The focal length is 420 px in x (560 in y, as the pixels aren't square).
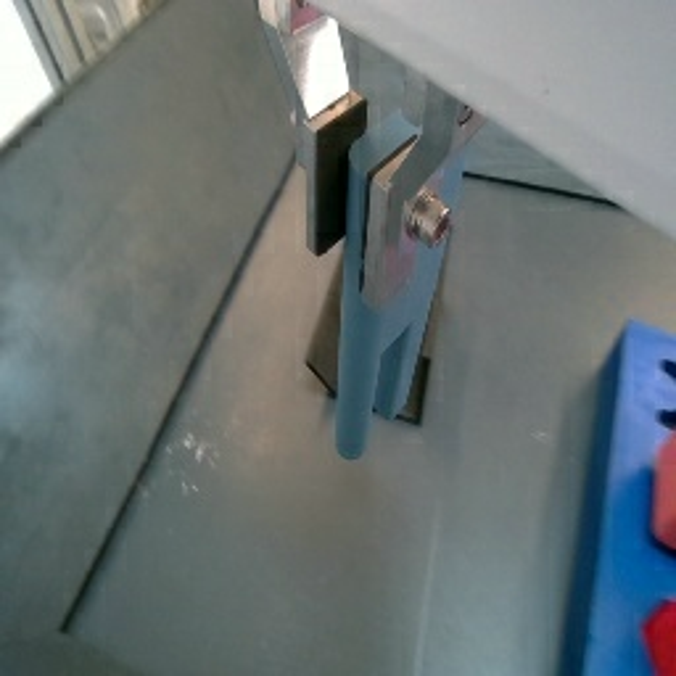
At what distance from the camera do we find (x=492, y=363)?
1.290 ft

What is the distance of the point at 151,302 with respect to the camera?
0.396m

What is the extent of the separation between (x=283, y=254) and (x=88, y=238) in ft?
0.656

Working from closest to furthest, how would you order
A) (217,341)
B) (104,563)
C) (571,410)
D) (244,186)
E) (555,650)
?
(555,650) < (104,563) < (571,410) < (217,341) < (244,186)

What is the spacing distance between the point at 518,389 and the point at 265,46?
488mm

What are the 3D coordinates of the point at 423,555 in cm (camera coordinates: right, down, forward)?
(7.1, 12.3, 31.4)

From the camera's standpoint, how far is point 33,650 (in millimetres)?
281

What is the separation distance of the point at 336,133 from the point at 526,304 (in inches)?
14.11

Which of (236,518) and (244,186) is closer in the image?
(236,518)

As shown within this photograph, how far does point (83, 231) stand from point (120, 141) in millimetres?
88

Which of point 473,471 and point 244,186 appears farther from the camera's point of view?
point 244,186

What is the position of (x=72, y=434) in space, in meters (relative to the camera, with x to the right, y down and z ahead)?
(-0.208, 0.057, 0.330)

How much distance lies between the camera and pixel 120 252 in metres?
0.388

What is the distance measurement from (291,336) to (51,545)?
9.39 inches

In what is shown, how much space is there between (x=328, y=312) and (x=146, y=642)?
0.246 meters

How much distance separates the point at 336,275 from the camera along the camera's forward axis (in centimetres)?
41.0

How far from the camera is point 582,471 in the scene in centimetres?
33.7

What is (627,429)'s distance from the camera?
29.7 centimetres

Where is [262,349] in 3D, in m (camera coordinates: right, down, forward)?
(-0.068, 0.007, 0.420)

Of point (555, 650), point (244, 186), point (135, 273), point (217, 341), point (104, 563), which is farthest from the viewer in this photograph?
point (244, 186)

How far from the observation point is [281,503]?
342 mm

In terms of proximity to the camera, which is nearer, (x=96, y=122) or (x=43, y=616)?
(x=43, y=616)

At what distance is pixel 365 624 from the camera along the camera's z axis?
0.295m
